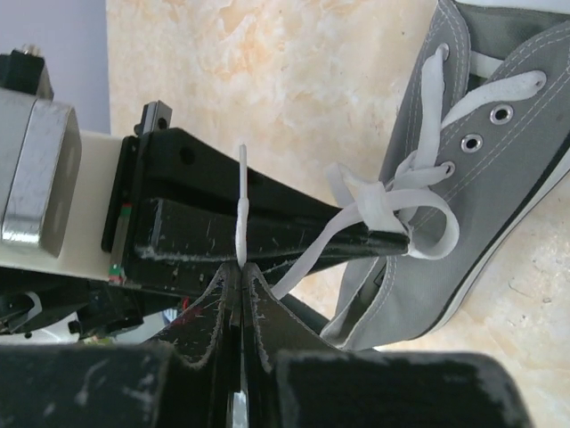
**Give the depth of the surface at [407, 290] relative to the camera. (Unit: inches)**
9

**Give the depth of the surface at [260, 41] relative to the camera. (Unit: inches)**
14

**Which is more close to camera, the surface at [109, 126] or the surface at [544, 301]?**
surface at [544, 301]

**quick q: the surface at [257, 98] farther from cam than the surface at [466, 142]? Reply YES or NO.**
YES.

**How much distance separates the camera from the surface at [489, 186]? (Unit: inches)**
8

